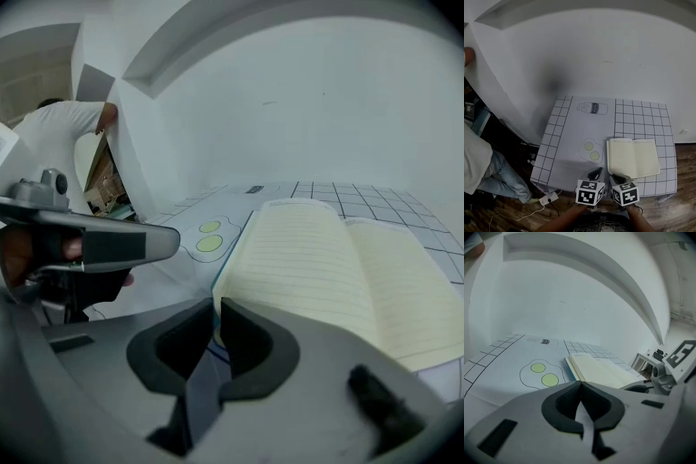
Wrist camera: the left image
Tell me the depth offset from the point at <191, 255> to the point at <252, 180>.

330 mm

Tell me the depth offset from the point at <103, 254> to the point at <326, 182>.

342 mm

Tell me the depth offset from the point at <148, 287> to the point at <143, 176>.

415 mm

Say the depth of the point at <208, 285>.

152 mm

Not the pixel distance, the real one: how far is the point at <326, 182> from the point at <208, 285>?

481 mm

